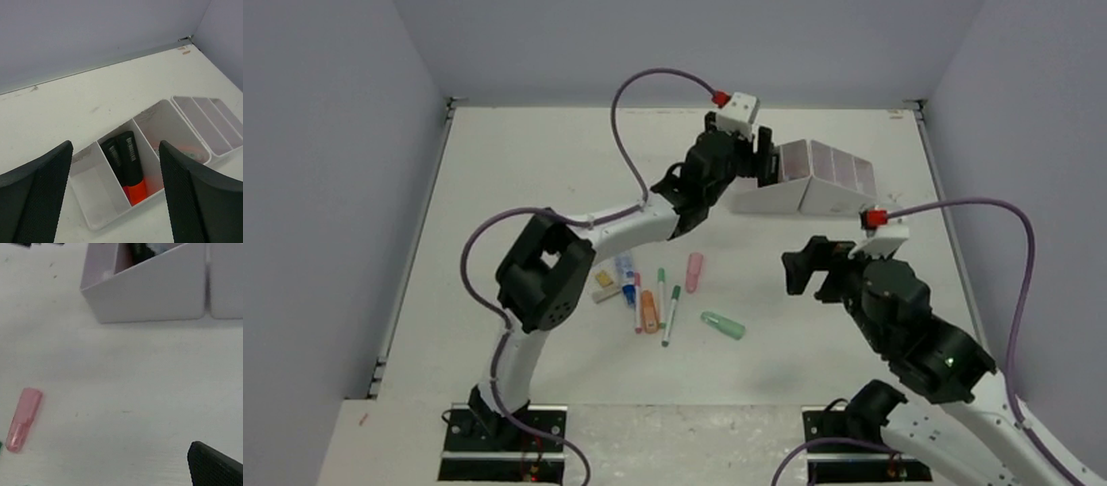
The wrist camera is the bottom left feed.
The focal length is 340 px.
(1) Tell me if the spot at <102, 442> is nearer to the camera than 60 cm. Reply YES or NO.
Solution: YES
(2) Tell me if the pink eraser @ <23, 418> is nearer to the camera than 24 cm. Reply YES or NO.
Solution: NO
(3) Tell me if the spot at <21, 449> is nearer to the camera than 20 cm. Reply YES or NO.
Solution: NO
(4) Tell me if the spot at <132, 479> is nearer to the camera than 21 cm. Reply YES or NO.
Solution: NO
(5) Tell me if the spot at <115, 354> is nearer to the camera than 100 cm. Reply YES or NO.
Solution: YES
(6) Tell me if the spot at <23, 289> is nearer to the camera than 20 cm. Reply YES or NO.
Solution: NO
